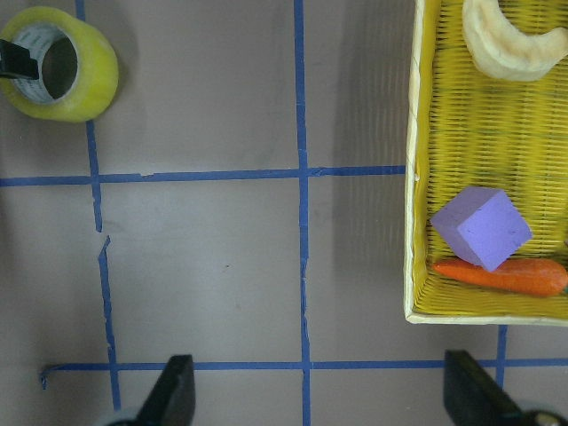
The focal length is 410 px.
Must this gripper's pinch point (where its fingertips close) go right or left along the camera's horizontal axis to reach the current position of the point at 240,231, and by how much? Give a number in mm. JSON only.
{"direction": "left", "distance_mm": 64}

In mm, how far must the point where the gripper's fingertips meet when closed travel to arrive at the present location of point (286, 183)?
325

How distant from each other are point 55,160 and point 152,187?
4.64 inches

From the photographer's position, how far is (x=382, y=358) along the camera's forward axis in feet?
1.643

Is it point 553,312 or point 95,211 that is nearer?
point 553,312

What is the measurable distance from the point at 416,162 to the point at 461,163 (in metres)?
0.087

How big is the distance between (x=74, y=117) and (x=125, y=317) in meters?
0.242

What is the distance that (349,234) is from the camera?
478 mm

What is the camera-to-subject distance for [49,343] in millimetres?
518

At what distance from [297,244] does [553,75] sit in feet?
1.082

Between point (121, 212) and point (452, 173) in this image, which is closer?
point (452, 173)

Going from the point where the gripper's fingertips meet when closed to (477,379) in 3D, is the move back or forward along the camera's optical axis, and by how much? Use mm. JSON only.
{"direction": "back", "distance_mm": 38}

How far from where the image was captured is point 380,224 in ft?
1.557

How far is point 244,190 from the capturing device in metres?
0.475

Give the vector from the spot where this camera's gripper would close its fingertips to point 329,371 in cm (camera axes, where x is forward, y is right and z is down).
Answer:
(34.6, 4.3, 13.5)

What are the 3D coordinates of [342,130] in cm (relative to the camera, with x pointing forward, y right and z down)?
(45.9, 6.3, -9.4)

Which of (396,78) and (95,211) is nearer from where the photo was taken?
(396,78)

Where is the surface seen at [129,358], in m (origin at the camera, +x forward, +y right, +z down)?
(0.516, -0.196, 0.180)

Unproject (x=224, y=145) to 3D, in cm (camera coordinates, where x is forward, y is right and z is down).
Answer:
(46.7, -6.9, -7.8)

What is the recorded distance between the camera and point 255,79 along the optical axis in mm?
454

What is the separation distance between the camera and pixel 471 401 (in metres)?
0.124

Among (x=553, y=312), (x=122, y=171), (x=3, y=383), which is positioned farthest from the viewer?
(x=3, y=383)

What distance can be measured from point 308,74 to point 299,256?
207 mm

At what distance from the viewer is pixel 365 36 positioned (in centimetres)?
44.3

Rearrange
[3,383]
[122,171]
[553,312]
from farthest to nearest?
[3,383] → [122,171] → [553,312]

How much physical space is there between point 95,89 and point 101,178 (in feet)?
0.348

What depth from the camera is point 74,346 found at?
1.696 ft
